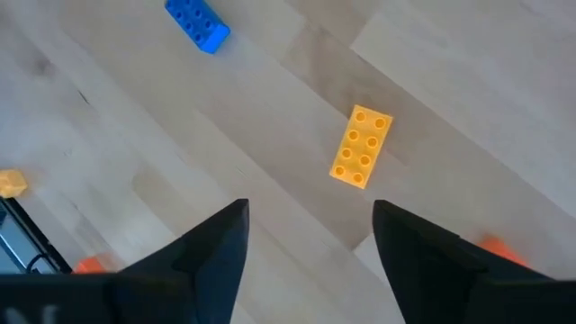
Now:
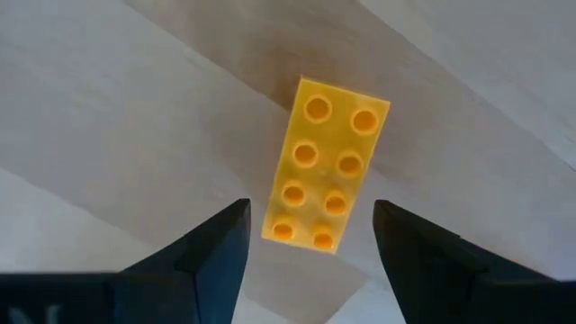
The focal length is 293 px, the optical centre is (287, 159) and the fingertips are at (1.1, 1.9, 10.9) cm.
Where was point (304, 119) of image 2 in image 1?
[355, 121]
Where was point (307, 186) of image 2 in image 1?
[352, 150]
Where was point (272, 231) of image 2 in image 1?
[334, 171]
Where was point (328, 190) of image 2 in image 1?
[362, 154]
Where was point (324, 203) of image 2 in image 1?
[359, 159]
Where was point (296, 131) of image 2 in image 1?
[350, 127]
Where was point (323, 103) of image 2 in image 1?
[362, 114]
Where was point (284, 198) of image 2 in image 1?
[342, 154]
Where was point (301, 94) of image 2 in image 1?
[354, 111]
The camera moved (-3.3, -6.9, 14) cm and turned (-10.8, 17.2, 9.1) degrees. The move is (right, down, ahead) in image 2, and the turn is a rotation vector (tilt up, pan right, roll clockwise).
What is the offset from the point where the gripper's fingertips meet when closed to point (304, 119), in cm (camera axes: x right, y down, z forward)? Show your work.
In image 1: (355, 121)
Lens distortion: small
Corrected for the turn = (355, 121) rotated by (10.8, -17.2, -9.1) degrees = (255, 60)
Shift in y = 60 - 119 = -59 px
Pixels from centre = 60 - 159 = -99 px
Depth = (focal length * move down - pixels from centre * move ahead) / shift = (293 * (-6.9) - (-99) * 14) / (-59) = (-2021.7 - (-1386)) / (-59) = -635.7 / (-59) = 10.8 cm
Right of the camera = (x - centre x) * depth / focal length = (304 - 287) * 10.8 / 293 = 0.6 cm
Down from the camera = (y - centre y) * depth / focal length = (119 - 159) * 10.8 / 293 = -1.5 cm
From the fingertips = (right, down, depth) - fingertips = (0.6, -1.5, 10.8) - (1.1, 1.9, 10.9) = (-0.5, -3.4, -0.1) cm
Is that point where the fingertips would close? no
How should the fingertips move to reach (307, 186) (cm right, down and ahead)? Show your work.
In image 1: (352, 150)
Lens distortion: small
Corrected for the turn = (352, 150) rotated by (10.8, -17.2, -9.1) degrees = (257, 91)
Shift in y = 91 - 186 = -95 px
Pixels from centre = 91 - 159 = -68 px
Depth = (focal length * move down - pixels from centre * move ahead) / shift = (293 * (-6.9) - (-68) * 14) / (-95) = (-2021.7 - (-952)) / (-95) = -1069.7 / (-95) = 11.3 cm
Right of the camera = (x - centre x) * depth / focal length = (307 - 287) * 11.3 / 293 = 0.8 cm
Down from the camera = (y - centre y) * depth / focal length = (186 - 159) * 11.3 / 293 = 1.0 cm
From the fingertips = (right, down, depth) - fingertips = (0.8, 1.0, 11.3) - (1.1, 1.9, 10.9) = (-0.3, -0.9, 0.4) cm
Is that point where the fingertips would close? maybe
